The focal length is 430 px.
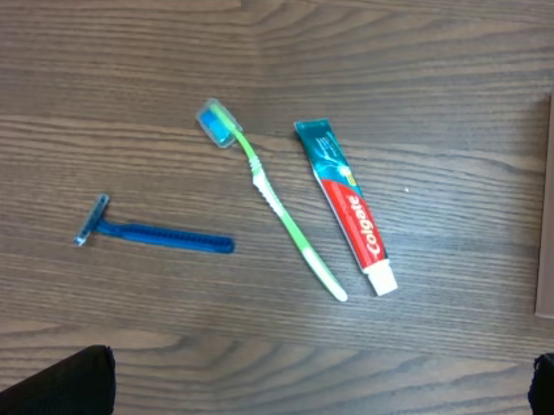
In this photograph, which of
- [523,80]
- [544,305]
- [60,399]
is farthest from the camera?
[523,80]

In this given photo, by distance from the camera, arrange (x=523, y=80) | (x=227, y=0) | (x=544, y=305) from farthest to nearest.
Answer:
1. (x=227, y=0)
2. (x=523, y=80)
3. (x=544, y=305)

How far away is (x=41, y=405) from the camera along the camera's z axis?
7.5 centimetres

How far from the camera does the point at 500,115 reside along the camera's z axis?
1.087 ft

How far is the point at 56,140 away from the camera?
14.21 inches

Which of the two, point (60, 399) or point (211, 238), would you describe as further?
point (211, 238)

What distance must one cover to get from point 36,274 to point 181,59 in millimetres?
203

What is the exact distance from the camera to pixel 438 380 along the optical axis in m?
0.298

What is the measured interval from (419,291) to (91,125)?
11.47 inches

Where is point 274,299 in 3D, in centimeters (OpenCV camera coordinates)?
(-0.1, 6.9, 32.1)

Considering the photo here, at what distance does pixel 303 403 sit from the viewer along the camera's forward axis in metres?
0.304

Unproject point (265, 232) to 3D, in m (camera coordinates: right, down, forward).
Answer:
(-0.008, 0.019, 0.331)

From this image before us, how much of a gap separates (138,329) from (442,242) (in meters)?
0.238

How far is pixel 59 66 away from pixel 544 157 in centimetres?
40.4

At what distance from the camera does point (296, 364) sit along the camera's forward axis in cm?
31.0

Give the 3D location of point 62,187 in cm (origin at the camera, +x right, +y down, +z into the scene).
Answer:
(-16.6, -1.5, 35.3)

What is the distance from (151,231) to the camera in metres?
0.331

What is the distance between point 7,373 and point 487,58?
1.467 ft

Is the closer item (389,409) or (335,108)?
(389,409)

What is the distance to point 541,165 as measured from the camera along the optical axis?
1.049 feet

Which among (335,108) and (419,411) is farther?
(335,108)

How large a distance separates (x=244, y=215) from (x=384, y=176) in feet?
0.374

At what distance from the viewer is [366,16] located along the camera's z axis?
358mm
